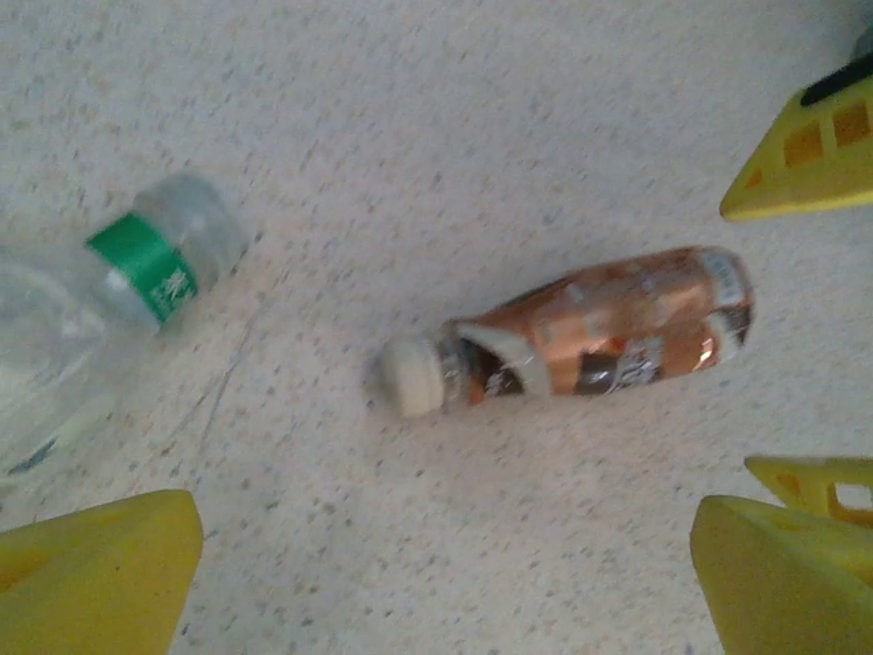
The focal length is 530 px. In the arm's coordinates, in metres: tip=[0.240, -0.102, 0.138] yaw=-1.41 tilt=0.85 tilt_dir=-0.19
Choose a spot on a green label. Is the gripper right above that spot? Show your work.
Green label: at (128, 244)
Where the gripper would land: (324, 508)
Offset right in the picture ≈ -0.076 m
Offset up in the picture ≈ 0.081 m
Picture right, in the arm's axes = (cos(yaw), sin(yaw)) = (cos(-1.41), sin(-1.41)) = (0.160, -0.987)
Picture up, in the arm's axes = (-sin(yaw), cos(yaw)) = (0.987, 0.160)
Move = offset right × picture right + offset up × picture up = -0.076 × (0.160, -0.987) + 0.081 × (0.987, 0.160) = (0.068, 0.088) m
Goal = tip + move = (0.240, -0.102) + (0.068, 0.088) = (0.308, -0.014) m
Length of the move = √(0.068² + 0.088²) = 0.111 m
Lined up (within 0.02 m)? 0.111 ≥ 0.02, so no
